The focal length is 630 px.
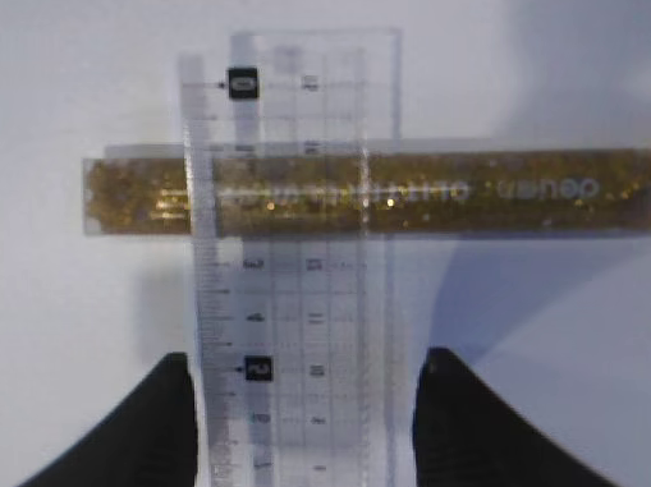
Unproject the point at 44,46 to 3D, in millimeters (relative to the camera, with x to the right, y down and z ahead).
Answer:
(-52, -36, 115)

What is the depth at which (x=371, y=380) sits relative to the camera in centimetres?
13.2

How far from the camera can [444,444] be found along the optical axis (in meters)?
0.099

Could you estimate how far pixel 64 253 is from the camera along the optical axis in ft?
0.415

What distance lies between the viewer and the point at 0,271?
128mm

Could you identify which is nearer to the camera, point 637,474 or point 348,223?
point 348,223

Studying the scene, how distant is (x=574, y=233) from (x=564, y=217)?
0.015 metres

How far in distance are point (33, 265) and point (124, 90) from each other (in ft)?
0.136

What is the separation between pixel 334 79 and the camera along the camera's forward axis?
0.099 meters

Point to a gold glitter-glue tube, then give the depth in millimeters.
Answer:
(370, 191), 107 millimeters

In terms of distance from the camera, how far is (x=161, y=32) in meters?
0.113

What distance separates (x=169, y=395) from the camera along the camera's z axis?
97 millimetres

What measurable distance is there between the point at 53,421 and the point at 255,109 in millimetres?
86

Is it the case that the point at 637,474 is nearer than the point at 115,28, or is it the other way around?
the point at 115,28

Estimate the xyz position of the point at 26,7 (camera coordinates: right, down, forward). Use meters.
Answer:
(-0.054, -0.043, 0.113)

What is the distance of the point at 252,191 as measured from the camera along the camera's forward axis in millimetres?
106

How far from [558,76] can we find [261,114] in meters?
0.053

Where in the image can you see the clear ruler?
[290,299]
